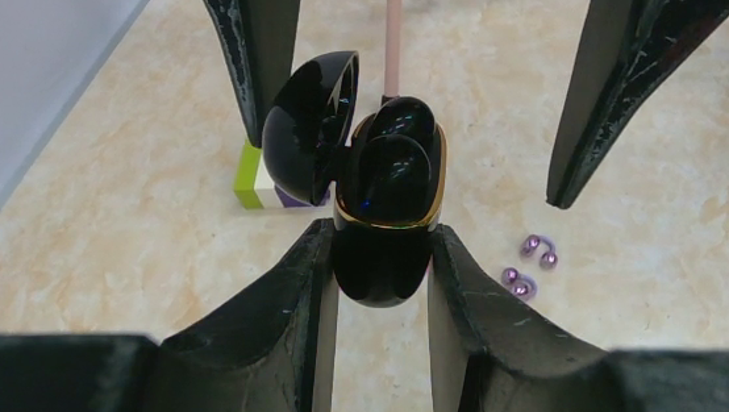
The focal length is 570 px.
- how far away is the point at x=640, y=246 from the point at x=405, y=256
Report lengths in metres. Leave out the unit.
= 0.390
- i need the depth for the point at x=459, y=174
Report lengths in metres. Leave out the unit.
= 0.512
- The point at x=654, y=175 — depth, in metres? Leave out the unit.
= 0.477
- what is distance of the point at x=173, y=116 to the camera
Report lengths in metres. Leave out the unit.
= 0.620
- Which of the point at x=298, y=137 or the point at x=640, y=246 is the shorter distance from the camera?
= point at x=298, y=137
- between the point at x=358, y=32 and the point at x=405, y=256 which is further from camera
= point at x=358, y=32
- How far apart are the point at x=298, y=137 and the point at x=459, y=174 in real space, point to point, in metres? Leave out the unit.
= 0.416
